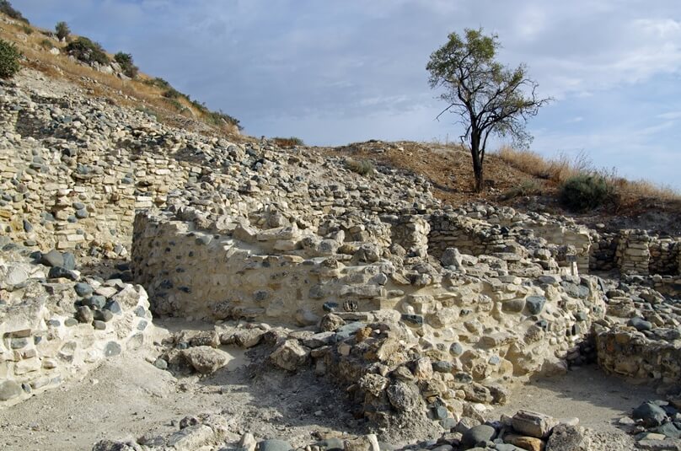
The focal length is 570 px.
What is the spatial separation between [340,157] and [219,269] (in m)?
13.4

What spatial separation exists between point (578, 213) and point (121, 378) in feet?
46.7

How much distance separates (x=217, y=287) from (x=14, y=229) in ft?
14.4

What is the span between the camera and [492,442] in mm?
3324

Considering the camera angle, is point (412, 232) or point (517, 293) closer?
point (517, 293)

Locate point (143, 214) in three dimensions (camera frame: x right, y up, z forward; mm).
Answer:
(-2554, 142, 7406)

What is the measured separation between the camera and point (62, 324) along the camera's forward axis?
4398 millimetres

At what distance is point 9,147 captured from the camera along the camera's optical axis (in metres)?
9.12

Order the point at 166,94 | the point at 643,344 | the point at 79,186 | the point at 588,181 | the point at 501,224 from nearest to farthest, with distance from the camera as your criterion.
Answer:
1. the point at 643,344
2. the point at 79,186
3. the point at 501,224
4. the point at 588,181
5. the point at 166,94

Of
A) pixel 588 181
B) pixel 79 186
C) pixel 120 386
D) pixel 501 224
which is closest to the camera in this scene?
pixel 120 386

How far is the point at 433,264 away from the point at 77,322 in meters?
3.62

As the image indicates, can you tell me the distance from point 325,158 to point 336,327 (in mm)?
12895

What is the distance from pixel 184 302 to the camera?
6.05 m

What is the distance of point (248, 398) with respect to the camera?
4.40m

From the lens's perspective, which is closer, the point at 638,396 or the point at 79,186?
the point at 638,396

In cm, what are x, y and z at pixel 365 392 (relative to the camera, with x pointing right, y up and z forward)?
(18, -118, 404)

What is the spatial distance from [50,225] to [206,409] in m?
6.03

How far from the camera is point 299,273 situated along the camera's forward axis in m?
5.59

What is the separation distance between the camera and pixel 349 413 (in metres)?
4.10

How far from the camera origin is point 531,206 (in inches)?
652

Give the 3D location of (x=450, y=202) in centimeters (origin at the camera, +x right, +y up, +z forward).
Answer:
(326, 67, 1691)

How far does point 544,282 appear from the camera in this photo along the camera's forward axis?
6.23 metres

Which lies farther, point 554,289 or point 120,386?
point 554,289
